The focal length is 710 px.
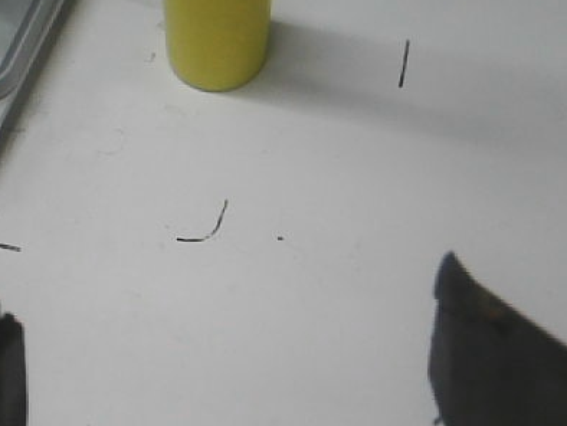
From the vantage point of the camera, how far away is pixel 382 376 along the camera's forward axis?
0.368 metres

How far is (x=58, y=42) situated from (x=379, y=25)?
208 millimetres

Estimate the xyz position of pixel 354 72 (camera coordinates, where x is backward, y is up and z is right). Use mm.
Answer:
(-446, 88, 45)

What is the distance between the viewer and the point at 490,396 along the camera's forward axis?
99 mm

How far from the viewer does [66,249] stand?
37.7cm

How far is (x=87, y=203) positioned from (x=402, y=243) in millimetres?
175

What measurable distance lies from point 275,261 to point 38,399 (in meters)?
0.138

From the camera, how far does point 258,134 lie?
1.378 ft

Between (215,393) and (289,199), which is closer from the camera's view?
(215,393)

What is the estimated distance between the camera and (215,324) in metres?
0.370

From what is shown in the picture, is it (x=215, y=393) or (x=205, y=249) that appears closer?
(x=215, y=393)

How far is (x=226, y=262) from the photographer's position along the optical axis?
385 mm

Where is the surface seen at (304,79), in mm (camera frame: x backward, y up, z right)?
(-440, 83, 13)

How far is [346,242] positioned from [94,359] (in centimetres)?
14.6

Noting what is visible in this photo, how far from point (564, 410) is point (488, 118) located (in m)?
0.379

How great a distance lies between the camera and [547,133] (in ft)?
1.443

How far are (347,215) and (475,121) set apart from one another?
103mm

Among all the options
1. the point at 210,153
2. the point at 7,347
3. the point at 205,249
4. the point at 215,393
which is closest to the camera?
the point at 7,347

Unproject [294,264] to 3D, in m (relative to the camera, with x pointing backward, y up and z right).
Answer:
(-0.388, -0.027, 0.006)

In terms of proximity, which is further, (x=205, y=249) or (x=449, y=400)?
(x=205, y=249)

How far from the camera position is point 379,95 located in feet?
1.444

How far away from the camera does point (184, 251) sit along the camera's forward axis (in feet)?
1.262

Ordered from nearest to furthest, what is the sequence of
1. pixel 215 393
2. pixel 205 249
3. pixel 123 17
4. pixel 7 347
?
pixel 7 347, pixel 215 393, pixel 205 249, pixel 123 17
